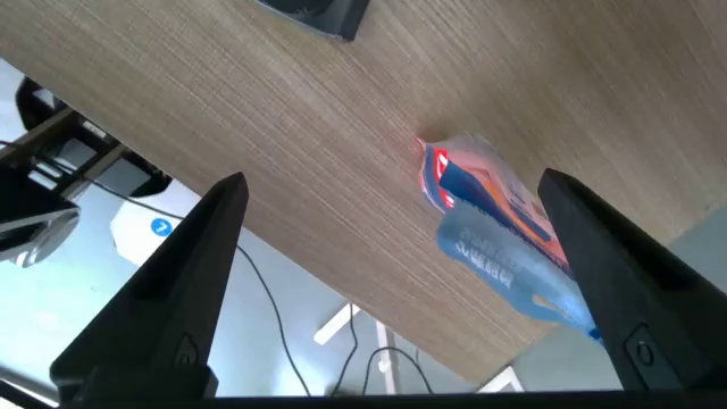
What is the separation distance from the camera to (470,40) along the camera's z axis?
0.920ft

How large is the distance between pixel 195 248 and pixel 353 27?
8.92 inches

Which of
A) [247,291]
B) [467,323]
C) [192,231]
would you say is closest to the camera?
[192,231]

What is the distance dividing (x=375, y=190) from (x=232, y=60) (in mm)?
152

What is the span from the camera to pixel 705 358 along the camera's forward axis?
0.064 meters

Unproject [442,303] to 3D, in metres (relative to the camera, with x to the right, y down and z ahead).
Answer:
(0.083, 0.104, 0.383)

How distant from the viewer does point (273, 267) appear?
1.291m

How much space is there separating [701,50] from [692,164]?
10.1 centimetres

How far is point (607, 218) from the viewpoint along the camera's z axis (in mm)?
97

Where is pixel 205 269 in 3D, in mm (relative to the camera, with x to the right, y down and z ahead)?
(-39, 17, 92)

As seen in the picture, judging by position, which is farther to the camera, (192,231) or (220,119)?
(220,119)

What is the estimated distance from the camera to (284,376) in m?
1.505

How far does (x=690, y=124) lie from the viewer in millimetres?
321

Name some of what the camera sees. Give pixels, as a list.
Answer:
- snack packet [501, 233]

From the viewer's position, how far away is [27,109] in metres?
0.800

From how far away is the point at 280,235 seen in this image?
0.337m

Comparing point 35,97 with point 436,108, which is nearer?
point 436,108

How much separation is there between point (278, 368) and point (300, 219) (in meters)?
1.354
